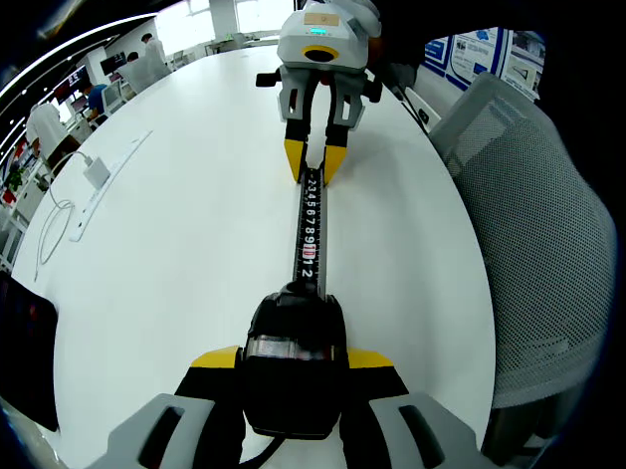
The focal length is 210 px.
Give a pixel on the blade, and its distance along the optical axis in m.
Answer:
(309, 228), 0.193 m

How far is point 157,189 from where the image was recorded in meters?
0.233

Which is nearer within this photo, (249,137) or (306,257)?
(306,257)

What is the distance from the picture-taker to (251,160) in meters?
0.258

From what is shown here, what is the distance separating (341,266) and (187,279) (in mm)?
144

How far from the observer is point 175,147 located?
287 millimetres

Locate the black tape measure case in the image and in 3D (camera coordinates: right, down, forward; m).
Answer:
(294, 383), at (-0.006, 0.056, 0.066)

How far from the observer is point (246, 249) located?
0.622 ft

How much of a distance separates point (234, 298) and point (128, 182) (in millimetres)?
291

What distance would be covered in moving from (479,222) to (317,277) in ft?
0.844

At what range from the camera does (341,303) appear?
0.547 feet

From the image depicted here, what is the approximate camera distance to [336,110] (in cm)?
18.5

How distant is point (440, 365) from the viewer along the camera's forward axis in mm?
136

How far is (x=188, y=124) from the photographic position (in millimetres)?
333

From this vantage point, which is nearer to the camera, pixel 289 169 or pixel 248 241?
pixel 248 241

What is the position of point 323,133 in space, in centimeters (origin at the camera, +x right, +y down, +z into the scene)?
(1.8, -15.4, 29.8)

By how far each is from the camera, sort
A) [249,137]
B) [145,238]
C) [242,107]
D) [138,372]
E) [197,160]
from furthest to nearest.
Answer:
[242,107] > [249,137] > [197,160] > [145,238] > [138,372]

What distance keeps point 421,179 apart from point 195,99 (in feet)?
1.888

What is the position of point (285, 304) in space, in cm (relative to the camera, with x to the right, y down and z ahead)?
(-1.2, 3.1, 8.9)
